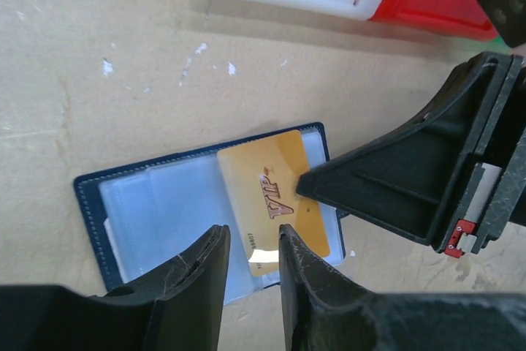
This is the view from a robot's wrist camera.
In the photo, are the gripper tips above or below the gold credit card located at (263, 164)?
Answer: Below
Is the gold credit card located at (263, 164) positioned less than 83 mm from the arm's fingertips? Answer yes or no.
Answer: Yes
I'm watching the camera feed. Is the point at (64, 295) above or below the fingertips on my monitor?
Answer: Below
